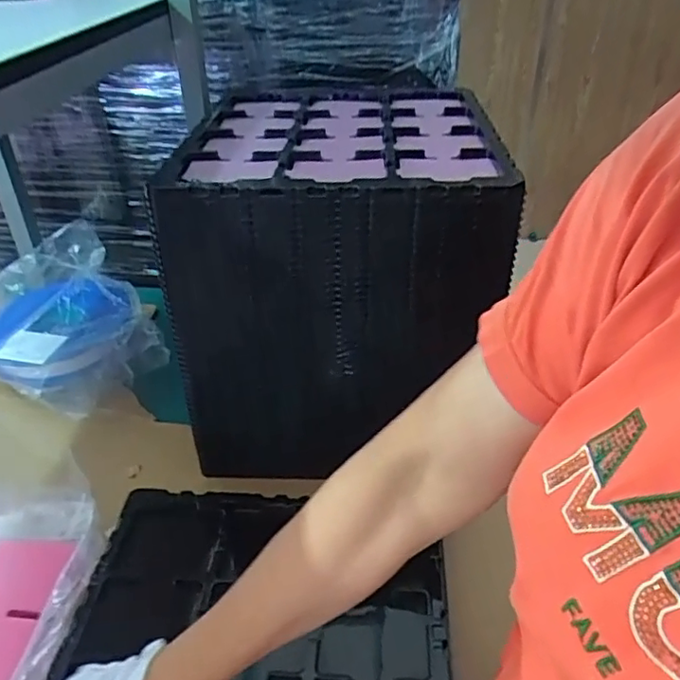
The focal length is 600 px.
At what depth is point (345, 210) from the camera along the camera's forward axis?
53.4cm

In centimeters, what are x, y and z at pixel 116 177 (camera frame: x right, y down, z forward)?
(-41.1, -29.8, 110.3)

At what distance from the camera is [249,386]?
687 millimetres

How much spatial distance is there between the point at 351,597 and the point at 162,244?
1.151 ft

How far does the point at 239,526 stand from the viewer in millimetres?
643

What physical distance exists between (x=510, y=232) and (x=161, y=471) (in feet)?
1.66

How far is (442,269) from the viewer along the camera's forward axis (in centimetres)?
59.9

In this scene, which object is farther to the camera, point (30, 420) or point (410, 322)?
point (30, 420)

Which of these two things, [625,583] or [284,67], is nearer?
[625,583]

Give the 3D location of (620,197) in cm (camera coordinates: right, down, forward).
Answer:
(11.5, -5.9, 24.7)

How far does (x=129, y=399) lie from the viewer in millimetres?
849

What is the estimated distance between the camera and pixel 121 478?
731 millimetres

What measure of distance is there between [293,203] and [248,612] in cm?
32.7

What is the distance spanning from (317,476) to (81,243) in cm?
53.7

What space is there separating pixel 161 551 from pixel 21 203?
611 mm

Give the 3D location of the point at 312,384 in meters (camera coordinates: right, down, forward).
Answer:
(-0.032, 0.051, 0.693)

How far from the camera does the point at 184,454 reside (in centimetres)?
78.5

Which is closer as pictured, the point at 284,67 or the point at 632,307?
the point at 632,307

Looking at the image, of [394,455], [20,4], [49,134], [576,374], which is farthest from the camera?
[49,134]

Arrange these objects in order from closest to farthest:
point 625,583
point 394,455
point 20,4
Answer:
point 625,583 → point 394,455 → point 20,4

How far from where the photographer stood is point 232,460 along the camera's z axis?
72.4cm

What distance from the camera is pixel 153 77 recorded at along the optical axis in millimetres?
941

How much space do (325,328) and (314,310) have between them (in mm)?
28
